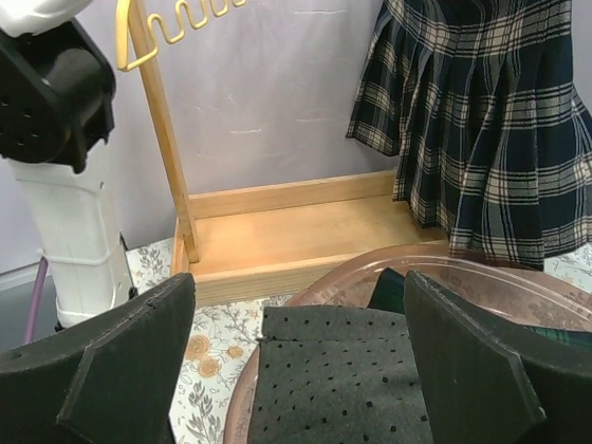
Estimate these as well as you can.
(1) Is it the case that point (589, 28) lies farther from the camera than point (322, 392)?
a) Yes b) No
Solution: a)
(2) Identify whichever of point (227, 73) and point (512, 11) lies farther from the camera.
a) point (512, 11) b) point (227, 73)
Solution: b)
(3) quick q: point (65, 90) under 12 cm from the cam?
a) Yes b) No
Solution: b)
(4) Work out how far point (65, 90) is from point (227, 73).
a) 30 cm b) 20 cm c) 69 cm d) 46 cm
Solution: d)
